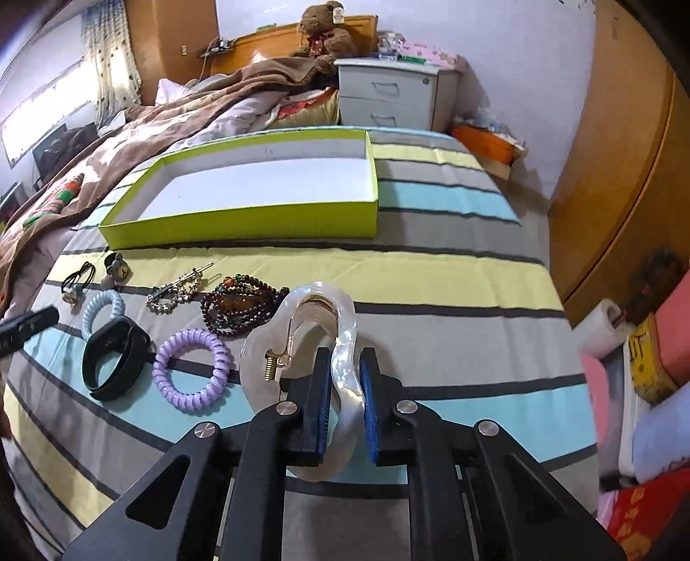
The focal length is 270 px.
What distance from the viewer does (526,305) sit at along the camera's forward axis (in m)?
0.155

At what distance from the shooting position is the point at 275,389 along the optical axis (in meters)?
0.114

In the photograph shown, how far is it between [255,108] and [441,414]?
3.058 ft

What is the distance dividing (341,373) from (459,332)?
0.082 metres

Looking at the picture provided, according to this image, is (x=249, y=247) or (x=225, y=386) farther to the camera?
(x=249, y=247)

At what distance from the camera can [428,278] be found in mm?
171

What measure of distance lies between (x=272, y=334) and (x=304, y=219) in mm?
93

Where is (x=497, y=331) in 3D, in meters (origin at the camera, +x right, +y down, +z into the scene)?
(0.096, 0.026, 0.145)

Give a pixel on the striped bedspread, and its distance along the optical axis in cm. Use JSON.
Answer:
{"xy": [453, 276], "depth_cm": 17.2}

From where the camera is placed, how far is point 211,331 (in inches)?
5.77

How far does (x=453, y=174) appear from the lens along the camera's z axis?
0.262 meters

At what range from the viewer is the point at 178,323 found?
15.4cm

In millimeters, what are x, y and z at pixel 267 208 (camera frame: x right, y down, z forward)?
(-52, -56, 171)

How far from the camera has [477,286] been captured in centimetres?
16.6

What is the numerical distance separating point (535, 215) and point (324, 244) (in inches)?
53.34

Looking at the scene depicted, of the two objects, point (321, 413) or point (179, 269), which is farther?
point (179, 269)

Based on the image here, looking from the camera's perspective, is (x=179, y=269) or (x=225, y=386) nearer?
(x=225, y=386)

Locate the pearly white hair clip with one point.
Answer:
[301,340]

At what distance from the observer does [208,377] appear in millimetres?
132
